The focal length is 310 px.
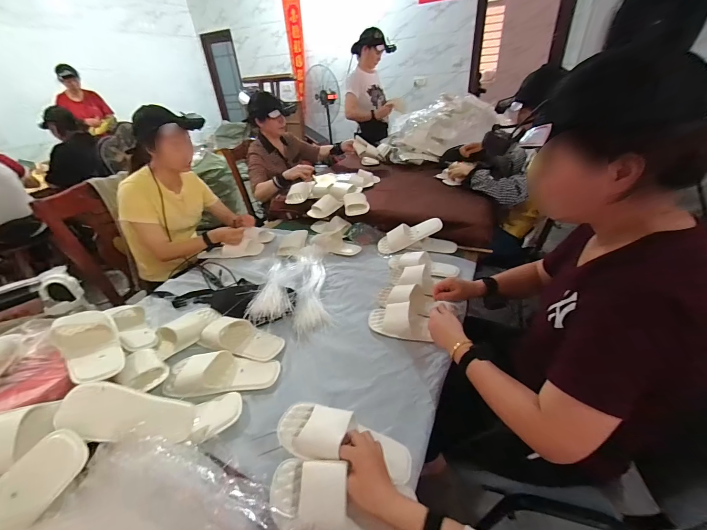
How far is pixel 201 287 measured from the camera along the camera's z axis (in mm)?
983

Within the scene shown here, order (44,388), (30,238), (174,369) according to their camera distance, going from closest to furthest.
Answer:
(44,388) → (174,369) → (30,238)

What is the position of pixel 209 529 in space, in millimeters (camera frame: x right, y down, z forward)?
(-199, 366, 425)

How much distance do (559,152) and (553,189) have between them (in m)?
0.074

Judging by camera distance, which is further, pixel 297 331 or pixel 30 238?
pixel 30 238

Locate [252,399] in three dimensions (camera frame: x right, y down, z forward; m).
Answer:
(-0.219, 0.290, 0.666)

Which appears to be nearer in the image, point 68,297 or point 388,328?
point 388,328

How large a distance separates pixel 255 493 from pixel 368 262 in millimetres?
734

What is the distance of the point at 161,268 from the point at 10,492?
0.835 m

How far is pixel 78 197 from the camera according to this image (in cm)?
114.0

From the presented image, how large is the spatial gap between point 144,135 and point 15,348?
2.483ft

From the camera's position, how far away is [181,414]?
596 mm

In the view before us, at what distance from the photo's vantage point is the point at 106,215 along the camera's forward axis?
1.227 metres

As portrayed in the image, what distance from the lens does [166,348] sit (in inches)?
32.12

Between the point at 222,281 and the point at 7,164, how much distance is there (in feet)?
5.325

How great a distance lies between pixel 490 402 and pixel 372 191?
101.8 centimetres

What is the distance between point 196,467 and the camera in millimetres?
474

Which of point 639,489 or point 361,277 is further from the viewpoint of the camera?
point 361,277

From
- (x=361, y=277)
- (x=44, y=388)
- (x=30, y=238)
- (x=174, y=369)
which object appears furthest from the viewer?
(x=30, y=238)

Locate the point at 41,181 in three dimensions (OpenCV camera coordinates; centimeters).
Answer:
(-187.7, -50.3, 185.1)

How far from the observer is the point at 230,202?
8.377 feet

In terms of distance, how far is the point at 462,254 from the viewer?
1.097 m

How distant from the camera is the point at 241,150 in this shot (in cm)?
167.8
